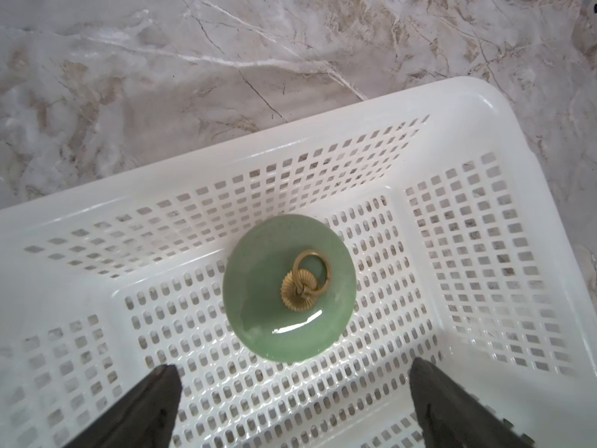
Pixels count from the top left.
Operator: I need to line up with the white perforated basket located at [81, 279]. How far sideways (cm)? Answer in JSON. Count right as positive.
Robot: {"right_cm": -14.6}
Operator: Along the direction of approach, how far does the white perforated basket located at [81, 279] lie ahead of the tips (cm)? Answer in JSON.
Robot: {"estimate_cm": 7.7}
